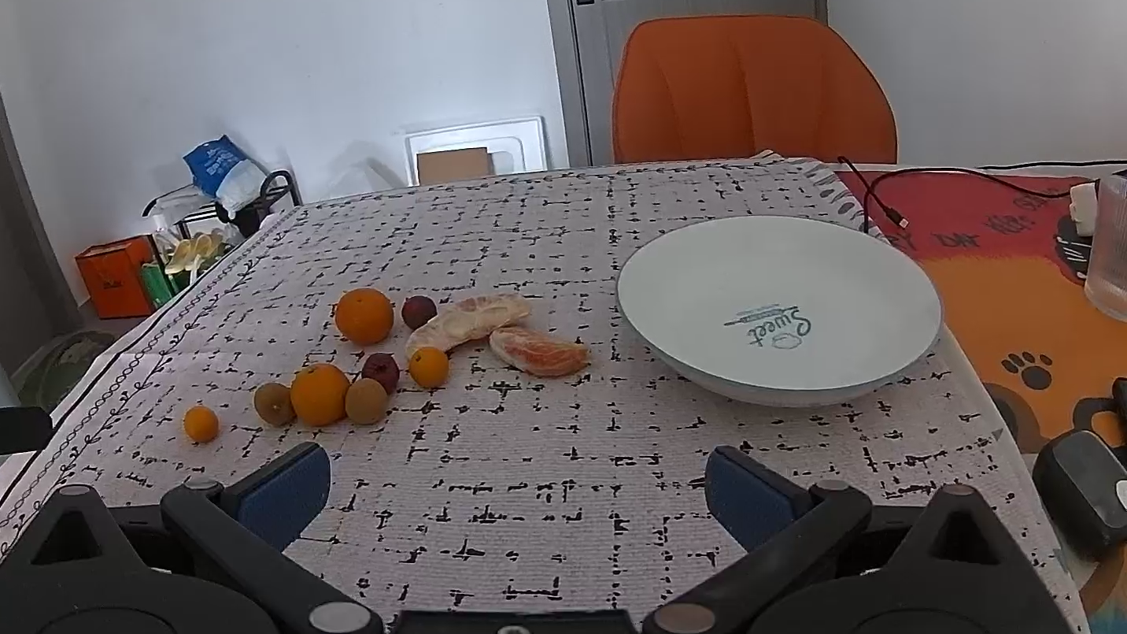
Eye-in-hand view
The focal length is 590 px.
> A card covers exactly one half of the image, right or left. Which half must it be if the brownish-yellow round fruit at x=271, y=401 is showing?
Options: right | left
right
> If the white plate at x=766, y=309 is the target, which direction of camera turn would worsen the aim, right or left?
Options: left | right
left
